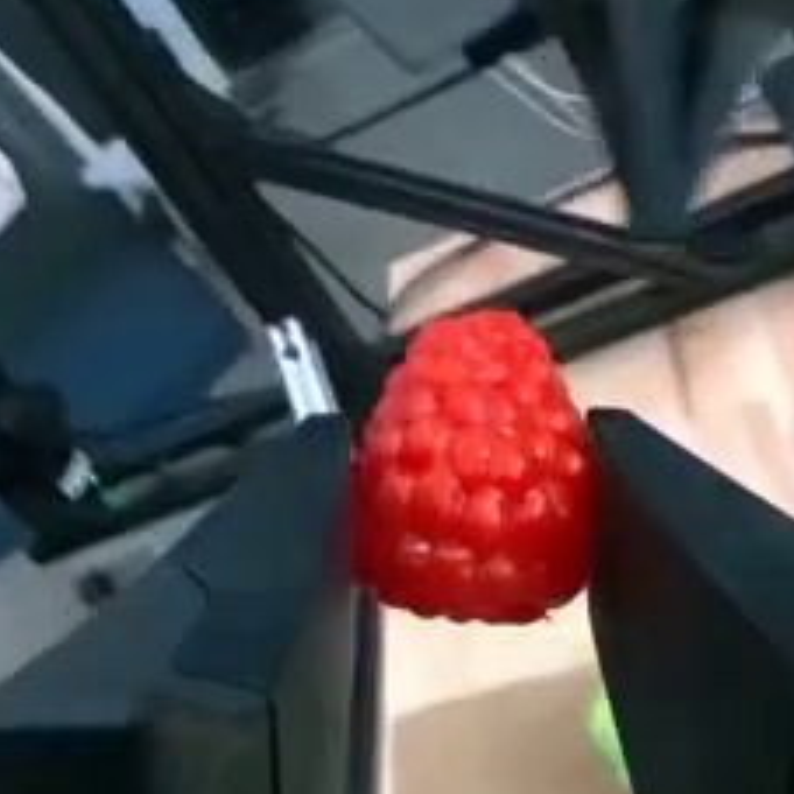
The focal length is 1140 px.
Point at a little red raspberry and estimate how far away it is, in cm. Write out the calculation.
Location: (470, 466)
Endpoints: (473, 309), (473, 620)
Size in the image = 620 - 309 = 311 px
Physical size: about 2.8 cm
Distance = focal length * physical size / size in the image = 1140 * 2.8 / 311 = 10.3 cm
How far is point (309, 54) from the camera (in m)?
3.635
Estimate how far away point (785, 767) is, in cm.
6.3
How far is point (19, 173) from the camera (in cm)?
178.8
